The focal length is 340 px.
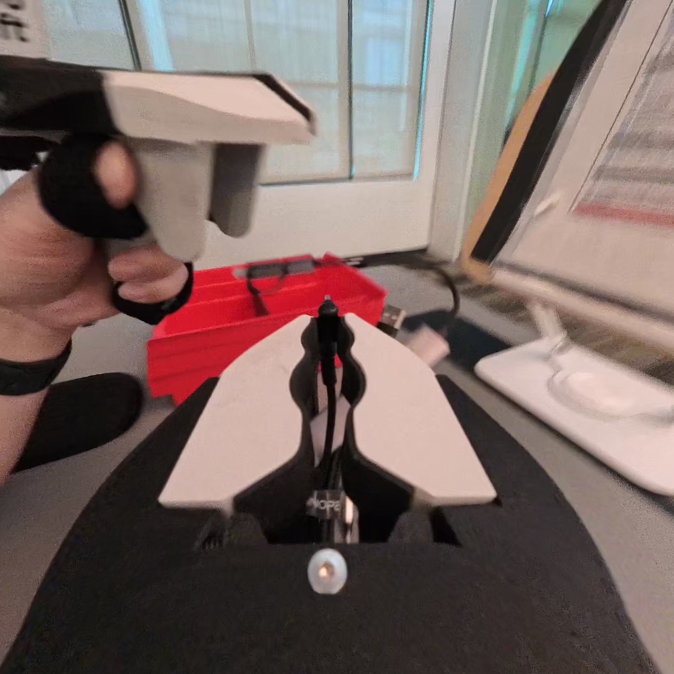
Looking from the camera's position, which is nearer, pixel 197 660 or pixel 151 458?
pixel 197 660

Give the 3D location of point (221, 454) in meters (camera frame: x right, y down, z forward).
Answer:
(-0.025, 0.025, 0.072)

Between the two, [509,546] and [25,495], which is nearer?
[509,546]

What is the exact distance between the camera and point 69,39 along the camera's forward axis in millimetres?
1969

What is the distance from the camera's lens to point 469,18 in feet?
8.81

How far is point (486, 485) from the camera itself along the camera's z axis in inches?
2.62

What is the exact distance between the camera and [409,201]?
3.37m

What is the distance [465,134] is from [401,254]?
3.886 feet

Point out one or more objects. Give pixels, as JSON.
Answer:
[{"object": "black usb-c cable", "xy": [327, 353]}, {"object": "red bin", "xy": [213, 327]}]

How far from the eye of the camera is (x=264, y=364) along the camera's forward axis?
0.325 ft

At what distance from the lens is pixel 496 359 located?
0.47 metres

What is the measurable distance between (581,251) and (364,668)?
1.212 feet

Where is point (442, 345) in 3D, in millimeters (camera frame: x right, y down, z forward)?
(100, 8, 321)

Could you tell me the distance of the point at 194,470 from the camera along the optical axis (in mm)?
69

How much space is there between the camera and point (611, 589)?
0.05m

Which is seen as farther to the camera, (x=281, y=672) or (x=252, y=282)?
(x=252, y=282)

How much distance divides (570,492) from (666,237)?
0.720 feet

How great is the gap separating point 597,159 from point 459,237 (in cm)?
325.4
